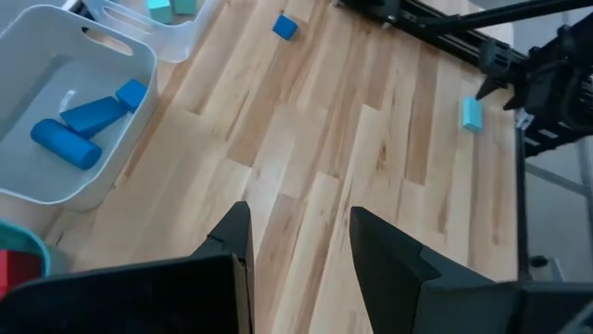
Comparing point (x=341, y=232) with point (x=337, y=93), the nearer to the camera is point (x=341, y=232).
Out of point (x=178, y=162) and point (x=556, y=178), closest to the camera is point (x=178, y=162).
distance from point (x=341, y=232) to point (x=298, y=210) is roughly 2.6in
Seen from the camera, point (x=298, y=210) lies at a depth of 15.9in.
